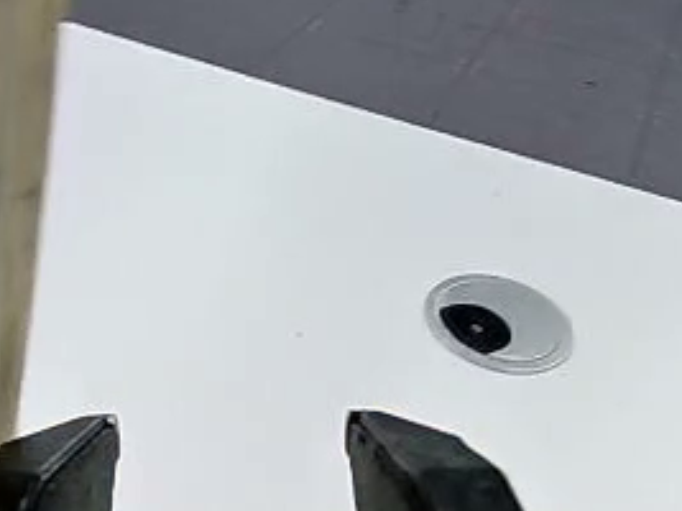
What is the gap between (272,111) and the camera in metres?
0.442

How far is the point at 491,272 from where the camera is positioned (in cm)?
35.6

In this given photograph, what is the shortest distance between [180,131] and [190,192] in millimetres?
56

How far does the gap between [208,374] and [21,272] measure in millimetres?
211

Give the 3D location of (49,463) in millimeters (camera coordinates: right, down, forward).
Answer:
(-29, 20, 72)

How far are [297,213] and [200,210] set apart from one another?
0.045m

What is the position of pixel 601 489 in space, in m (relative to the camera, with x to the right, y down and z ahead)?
(0.089, 0.080, 0.269)

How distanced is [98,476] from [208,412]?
7.30 inches

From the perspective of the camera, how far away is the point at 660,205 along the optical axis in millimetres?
417

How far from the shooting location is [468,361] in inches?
12.16

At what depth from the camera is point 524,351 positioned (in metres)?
0.319

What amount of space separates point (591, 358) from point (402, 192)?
12.5 cm

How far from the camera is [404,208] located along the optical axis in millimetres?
386

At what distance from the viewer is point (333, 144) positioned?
1.392 feet

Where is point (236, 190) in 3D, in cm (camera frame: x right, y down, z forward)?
(-5.1, -3.1, 37.8)

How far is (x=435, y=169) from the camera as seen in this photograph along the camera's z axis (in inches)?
16.43

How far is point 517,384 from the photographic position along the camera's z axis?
0.996 feet

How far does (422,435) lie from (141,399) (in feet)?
0.660
